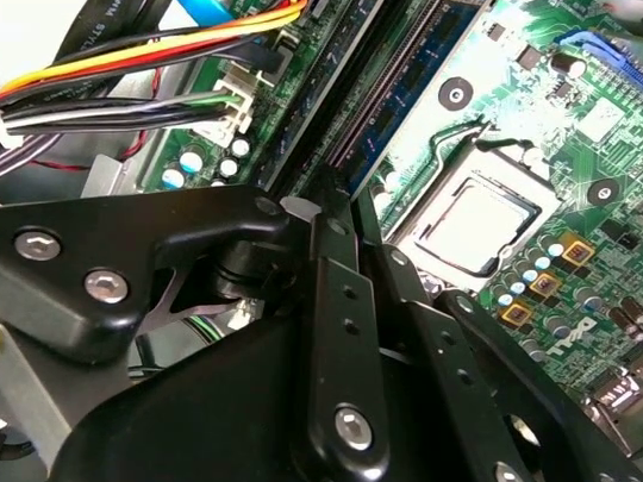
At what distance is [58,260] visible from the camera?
0.073 meters

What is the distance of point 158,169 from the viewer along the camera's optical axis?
17.4 cm

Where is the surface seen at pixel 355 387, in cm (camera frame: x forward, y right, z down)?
(7.4, 0.5, 2.3)

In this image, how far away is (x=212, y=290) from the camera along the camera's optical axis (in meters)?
0.114

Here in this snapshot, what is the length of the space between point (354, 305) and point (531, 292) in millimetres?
143

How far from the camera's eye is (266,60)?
0.125 m

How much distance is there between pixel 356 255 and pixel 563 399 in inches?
2.25

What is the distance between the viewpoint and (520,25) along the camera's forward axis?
5.99 inches

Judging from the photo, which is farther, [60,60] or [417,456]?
[60,60]

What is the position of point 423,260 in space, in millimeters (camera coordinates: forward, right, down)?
(193, 41, 8)

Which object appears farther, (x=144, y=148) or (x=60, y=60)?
(x=144, y=148)

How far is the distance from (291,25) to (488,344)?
0.357 feet

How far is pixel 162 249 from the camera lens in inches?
3.48

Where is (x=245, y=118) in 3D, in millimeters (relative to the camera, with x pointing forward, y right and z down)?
(145, -24, -38)

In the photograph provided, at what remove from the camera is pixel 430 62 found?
0.143m

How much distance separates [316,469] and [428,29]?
131 millimetres

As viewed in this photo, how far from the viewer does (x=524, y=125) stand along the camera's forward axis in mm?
170

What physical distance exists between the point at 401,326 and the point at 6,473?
0.206 metres

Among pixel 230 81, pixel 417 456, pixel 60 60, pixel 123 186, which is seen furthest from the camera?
pixel 123 186

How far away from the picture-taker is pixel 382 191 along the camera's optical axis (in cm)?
17.9

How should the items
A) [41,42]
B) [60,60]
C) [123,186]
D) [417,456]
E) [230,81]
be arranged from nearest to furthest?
1. [417,456]
2. [60,60]
3. [230,81]
4. [41,42]
5. [123,186]

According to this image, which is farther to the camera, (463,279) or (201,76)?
(463,279)

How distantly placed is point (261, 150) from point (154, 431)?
4.58 inches
